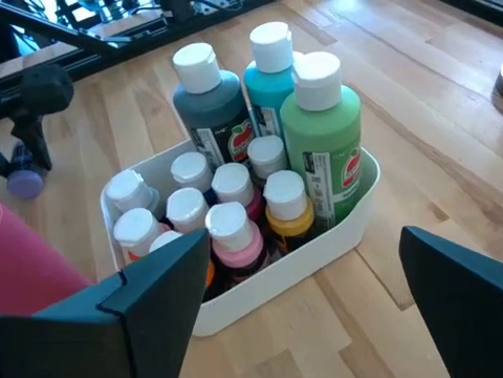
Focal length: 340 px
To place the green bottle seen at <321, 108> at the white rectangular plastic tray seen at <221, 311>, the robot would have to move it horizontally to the left in the image.
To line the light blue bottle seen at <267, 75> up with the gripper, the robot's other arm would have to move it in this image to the right.
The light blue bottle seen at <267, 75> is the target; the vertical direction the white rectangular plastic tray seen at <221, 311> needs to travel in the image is up.
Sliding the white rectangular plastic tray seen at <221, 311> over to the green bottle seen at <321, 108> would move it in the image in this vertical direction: up.
